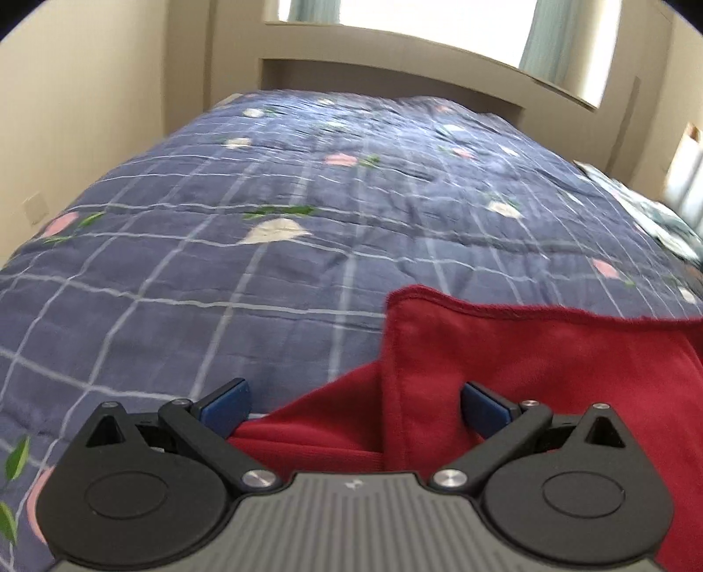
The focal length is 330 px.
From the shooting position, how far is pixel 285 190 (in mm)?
311

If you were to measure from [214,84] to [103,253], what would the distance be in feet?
5.23

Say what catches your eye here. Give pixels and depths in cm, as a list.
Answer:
- blue checked quilt (307,211): 28.4 cm
- red garment (527,352): 16.7 cm
- beige headboard (395,66): 125.8 cm

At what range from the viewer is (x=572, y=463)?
56 millimetres

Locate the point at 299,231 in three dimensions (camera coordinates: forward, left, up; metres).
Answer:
(0.258, 0.045, 0.060)

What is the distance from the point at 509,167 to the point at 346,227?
435 millimetres

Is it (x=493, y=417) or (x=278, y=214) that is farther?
(x=278, y=214)

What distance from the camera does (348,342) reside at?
0.18 meters

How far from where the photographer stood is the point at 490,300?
0.752 ft

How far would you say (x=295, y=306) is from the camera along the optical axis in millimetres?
196

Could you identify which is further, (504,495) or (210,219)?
(210,219)

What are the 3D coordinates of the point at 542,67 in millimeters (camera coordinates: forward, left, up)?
(1465, -1249, 1585)

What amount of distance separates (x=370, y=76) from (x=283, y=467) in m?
1.80

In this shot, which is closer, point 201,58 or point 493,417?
point 493,417

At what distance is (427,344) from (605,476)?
4.46 inches

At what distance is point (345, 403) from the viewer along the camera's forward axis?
140mm

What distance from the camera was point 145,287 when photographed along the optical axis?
0.18 m

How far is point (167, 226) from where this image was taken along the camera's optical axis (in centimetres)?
24.0
